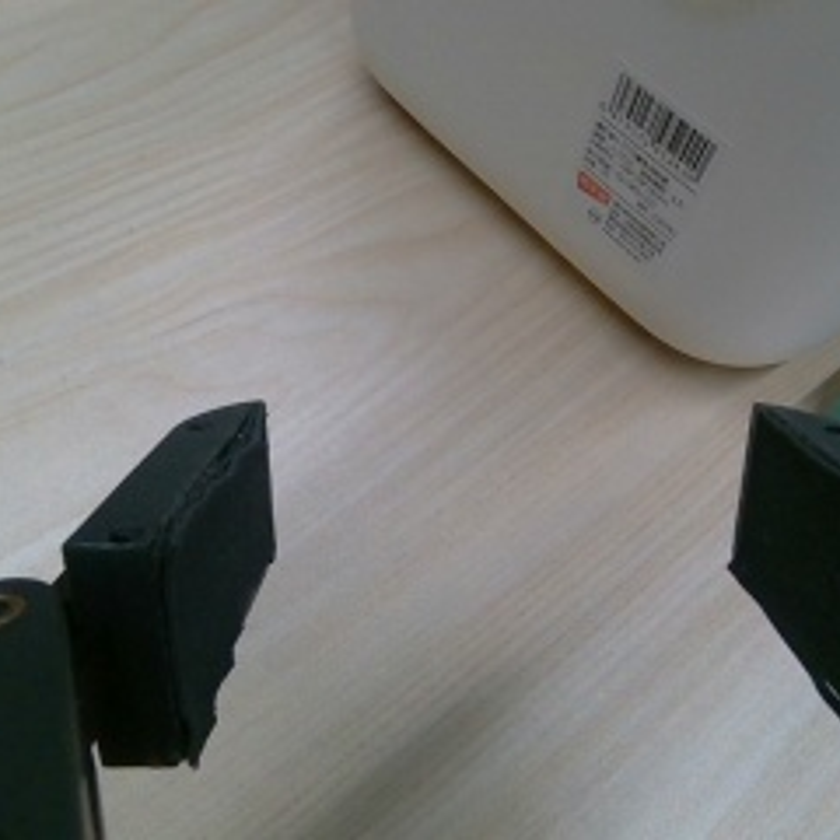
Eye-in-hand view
Input: How wide is the label near column 649, row 152, so I know how far to open the claw? I need it in inches.
Output: 1 inch
Input: Distance of the label near column 649, row 152 from the lens? I need it in inches.
Output: 6 inches
